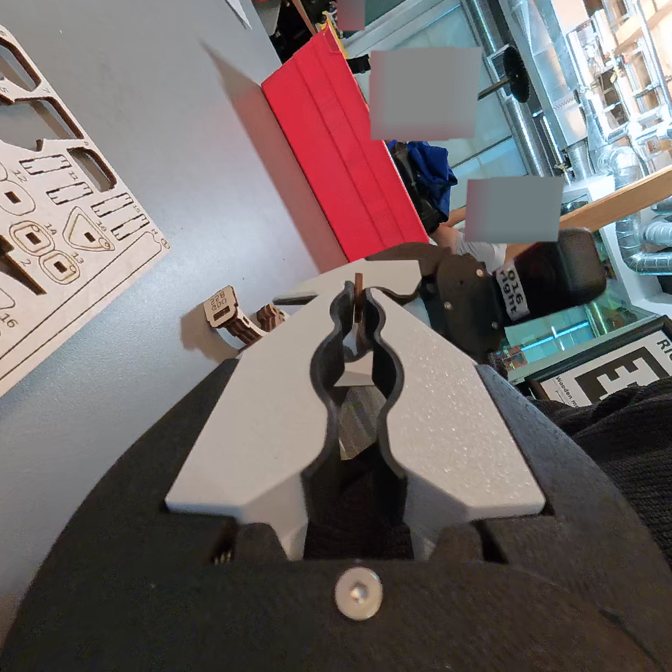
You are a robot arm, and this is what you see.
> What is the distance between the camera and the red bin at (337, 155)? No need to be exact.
Looks like 47 cm.
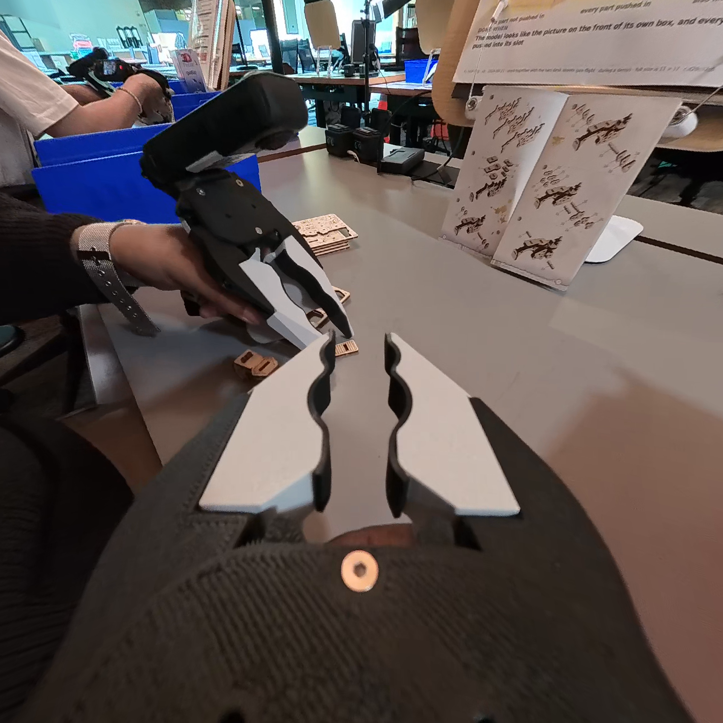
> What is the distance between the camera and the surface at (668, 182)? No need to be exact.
Looks like 203 cm.
